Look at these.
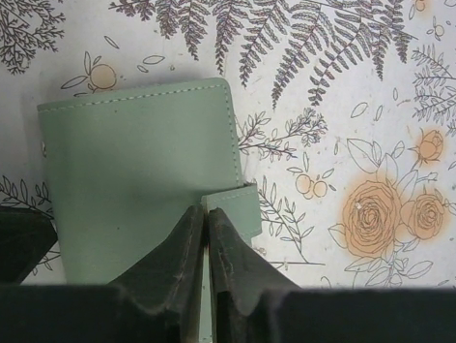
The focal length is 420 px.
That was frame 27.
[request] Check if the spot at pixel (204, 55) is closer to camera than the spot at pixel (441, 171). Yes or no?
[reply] yes
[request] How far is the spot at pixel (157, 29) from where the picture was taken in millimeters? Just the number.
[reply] 170
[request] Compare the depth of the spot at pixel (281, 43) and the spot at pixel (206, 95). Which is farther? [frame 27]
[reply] spot at pixel (281, 43)
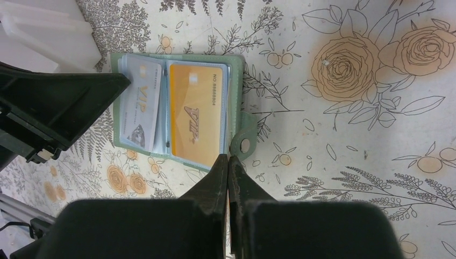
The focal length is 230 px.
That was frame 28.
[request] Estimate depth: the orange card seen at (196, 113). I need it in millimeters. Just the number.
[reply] 200
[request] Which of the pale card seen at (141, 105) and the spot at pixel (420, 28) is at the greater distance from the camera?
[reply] pale card seen at (141, 105)
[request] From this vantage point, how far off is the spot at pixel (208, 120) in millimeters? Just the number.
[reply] 197
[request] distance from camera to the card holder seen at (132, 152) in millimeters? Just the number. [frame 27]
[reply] 149
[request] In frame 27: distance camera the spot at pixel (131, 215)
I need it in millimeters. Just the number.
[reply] 152
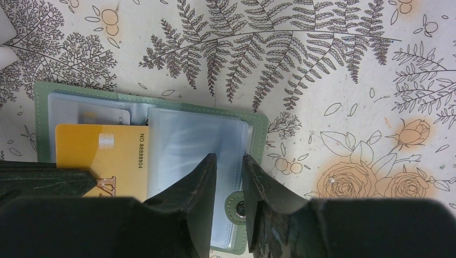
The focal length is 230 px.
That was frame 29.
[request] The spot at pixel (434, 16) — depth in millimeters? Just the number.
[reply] 137
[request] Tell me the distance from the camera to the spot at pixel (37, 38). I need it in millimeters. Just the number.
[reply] 155
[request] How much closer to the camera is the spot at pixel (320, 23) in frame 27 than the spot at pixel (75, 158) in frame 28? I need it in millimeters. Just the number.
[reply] 143
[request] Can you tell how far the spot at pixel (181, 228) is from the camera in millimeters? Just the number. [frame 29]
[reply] 52
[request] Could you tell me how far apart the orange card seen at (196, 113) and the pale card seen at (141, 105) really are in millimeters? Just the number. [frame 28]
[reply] 70
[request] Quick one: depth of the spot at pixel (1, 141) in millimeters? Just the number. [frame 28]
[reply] 173
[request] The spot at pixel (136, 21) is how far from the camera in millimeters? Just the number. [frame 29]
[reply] 149
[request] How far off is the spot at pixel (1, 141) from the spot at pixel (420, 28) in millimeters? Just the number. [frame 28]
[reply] 289
